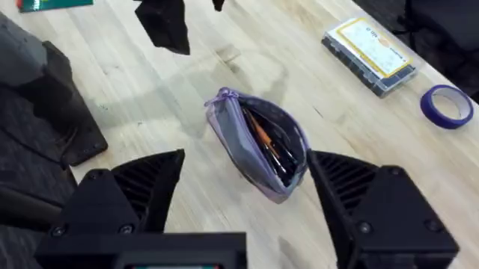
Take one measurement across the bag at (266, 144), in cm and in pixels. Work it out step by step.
Physical size ≈ 21.1 cm
Edges: (217, 93), (301, 181)
Size in the image = √((301 - 217)² + (181 - 93)²) = 122 px
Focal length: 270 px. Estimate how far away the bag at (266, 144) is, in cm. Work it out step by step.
Depth = focal length × physical size / size in the image = 270 × 21.1 / 122 = 46.7 cm
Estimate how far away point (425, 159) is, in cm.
53.5
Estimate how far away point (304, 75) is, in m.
0.607
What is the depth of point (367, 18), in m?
0.661
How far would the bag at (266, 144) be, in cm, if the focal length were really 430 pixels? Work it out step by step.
Depth = focal length × physical size / size in the image = 430 × 21.1 / 122 = 74.4 cm
